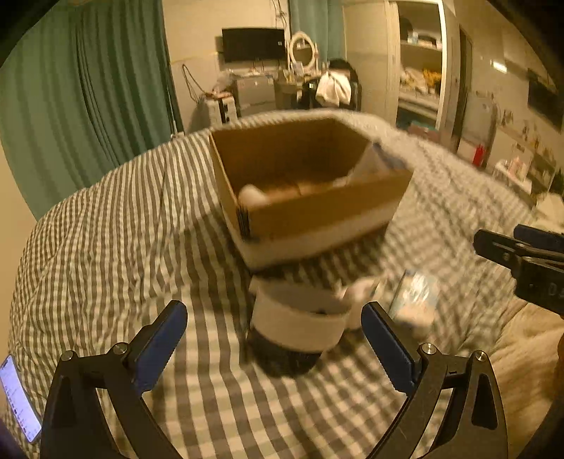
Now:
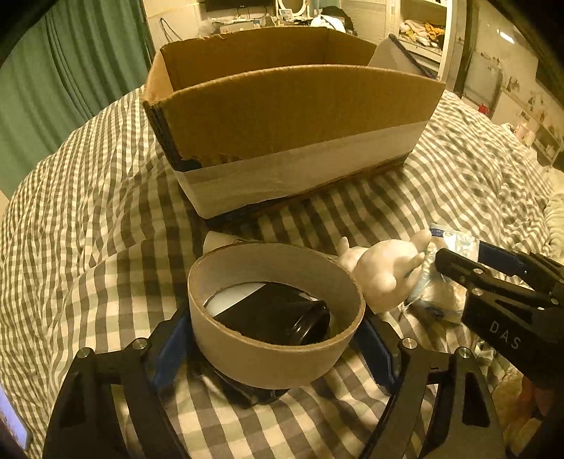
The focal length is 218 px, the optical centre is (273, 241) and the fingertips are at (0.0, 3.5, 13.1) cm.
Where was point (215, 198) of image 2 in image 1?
[262, 259]
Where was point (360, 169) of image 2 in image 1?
[353, 237]
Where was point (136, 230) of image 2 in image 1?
[201, 273]
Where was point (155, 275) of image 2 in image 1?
[219, 300]
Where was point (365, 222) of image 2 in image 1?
[353, 273]
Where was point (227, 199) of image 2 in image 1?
[269, 259]
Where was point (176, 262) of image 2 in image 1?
[231, 293]
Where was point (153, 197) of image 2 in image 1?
[211, 252]
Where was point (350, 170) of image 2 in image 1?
[346, 239]
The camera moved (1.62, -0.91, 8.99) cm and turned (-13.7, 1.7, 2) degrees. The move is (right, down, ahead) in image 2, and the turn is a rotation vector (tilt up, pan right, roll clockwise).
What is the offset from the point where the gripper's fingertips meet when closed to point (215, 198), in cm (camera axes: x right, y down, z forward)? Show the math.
In image 1: (262, 259)
Lens distortion: too large to triangulate
Depth ≈ 12.4 cm
Right of the camera ≈ -3.5 cm
Down from the camera ≈ -2.5 cm
From the fingertips = (right, down, depth) − fingertips = (-3.5, -2.5, 12.4) − (0.0, 3.5, 13.1) = (-3.5, -6.0, -0.7) cm
Would closing now pinch that exact spot? no
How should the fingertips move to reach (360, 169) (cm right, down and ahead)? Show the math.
In image 1: (353, 237)
Lens distortion: too large to triangulate
Depth ≈ 16.0 cm
Right of the camera ≈ 7.1 cm
Down from the camera ≈ -5.8 cm
From the fingertips = (right, down, depth) − fingertips = (7.1, -5.8, 16.0) − (0.0, 3.5, 13.1) = (7.1, -9.3, 2.9) cm
Would closing now pinch that exact spot? no
